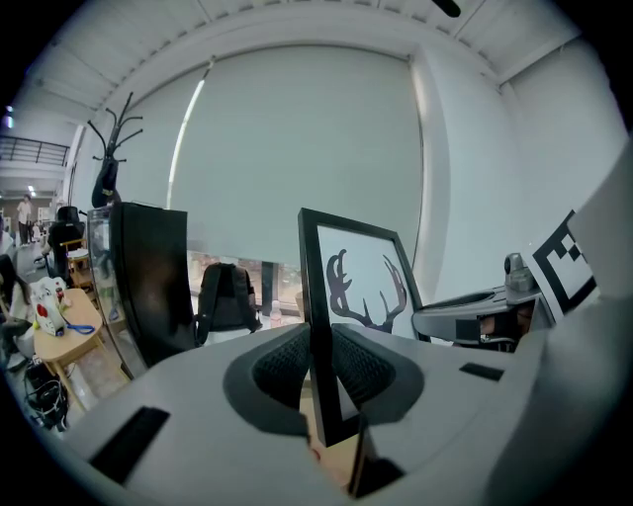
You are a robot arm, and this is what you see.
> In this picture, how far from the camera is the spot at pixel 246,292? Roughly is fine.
About 78 cm
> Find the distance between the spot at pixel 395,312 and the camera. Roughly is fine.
About 14 cm
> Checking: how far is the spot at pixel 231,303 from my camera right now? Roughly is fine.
About 75 cm
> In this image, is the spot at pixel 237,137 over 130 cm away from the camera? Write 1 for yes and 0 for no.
0
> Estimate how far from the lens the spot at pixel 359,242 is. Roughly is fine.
About 16 cm
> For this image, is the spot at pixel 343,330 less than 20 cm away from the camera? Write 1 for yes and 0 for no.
1
